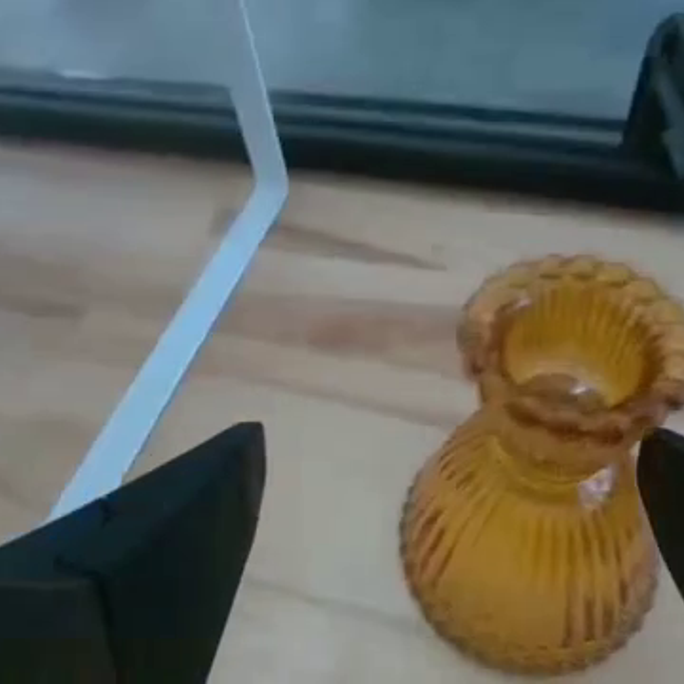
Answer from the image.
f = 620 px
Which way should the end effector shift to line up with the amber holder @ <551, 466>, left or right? right
